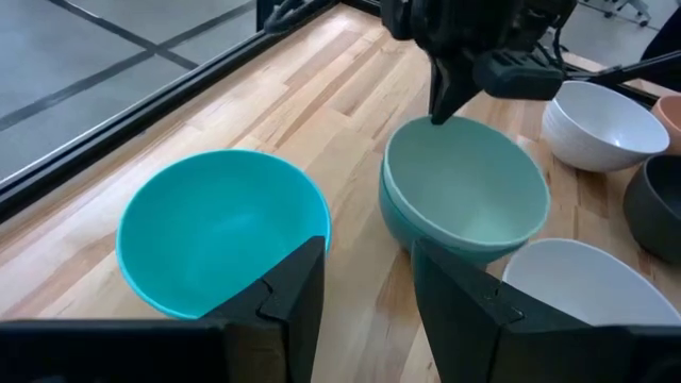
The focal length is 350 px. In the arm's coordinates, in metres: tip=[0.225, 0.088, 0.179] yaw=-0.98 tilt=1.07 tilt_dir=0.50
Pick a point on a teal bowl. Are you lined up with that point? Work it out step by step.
Teal bowl: at (410, 229)
Going straight down, the gripper lands: below the picture
Error right in the picture ≈ 0.067 m
Error up in the picture ≈ 0.111 m
Picture right, in the arm's axes = (cos(yaw), sin(yaw)) = (cos(-0.98), sin(-0.98)) = (0.557, -0.830)
Picture up, in the arm's axes = (-sin(yaw), cos(yaw)) = (0.830, 0.557)
Move = error right × picture right + error up × picture up = 0.067 × (0.557, -0.830) + 0.111 × (0.830, 0.557) = (0.129, 0.006) m
New position = tip + move = (0.225, 0.088) + (0.129, 0.006) = (0.354, 0.094) m
Distance to move = √(0.129² + 0.006²) = 0.129 m
Lined up (within 0.02 m)? 0.129 ≥ 0.02, so no
